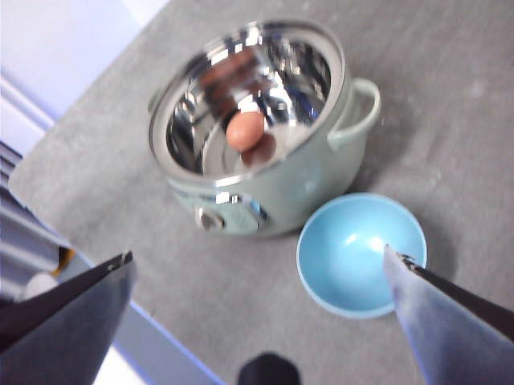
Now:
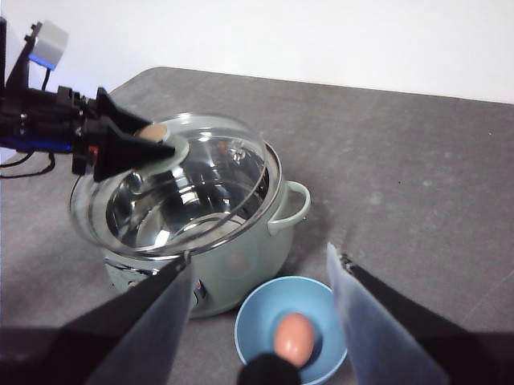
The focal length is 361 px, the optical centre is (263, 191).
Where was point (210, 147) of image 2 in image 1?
[260, 51]
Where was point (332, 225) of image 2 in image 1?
[418, 128]
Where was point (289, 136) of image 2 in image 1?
[368, 17]
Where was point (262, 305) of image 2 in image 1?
[326, 228]
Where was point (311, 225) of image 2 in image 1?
[390, 131]
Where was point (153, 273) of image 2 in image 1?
[209, 200]
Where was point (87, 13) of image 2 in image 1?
out of view
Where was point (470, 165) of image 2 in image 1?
out of view
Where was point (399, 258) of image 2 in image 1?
[502, 165]
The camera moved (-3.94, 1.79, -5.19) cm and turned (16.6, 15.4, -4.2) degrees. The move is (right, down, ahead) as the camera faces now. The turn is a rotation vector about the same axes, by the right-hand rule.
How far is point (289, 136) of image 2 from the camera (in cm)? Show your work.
In image 1: (368, 17)
Lens distortion: small
Without the rotation = (368, 17) rotated by (-16.6, -15.4, 4.2) degrees = (270, 141)
Shift in x = 270 − 289 = -19 px
Pixels from centre = 270 − 263 = 7 px
Depth = (focal length × move right − pixels from centre × move ahead) / shift = (361 × (-3.94) − 7 × (-5.19)) / (-19) = (-1422.34 − (-36.33)) / (-19) = -1386.01 / (-19) = 72.9 cm
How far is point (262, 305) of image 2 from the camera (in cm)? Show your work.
In image 1: (326, 228)
Lens distortion: small
Without the rotation = (326, 228) rotated by (-16.6, -15.4, 4.2) degrees = (222, 341)
Shift in x = 222 − 262 = -40 px
Pixels from centre = 222 − 263 = -41 px
Depth = (focal length × move right − pixels from centre × move ahead) / shift = (361 × (-3.94) − (-41) × (-5.19)) / (-40) = (-1422.34 − 212.79) / (-40) = -1635.13 / (-40) = 40.9 cm
